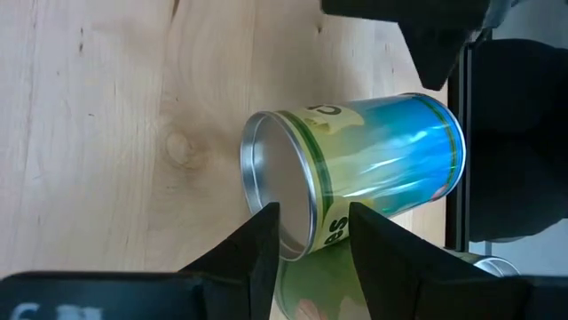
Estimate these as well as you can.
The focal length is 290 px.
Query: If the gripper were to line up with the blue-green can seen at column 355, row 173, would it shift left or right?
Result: Confirmed: right.
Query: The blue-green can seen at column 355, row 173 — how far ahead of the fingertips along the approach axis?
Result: 1 centimetre from the fingertips.
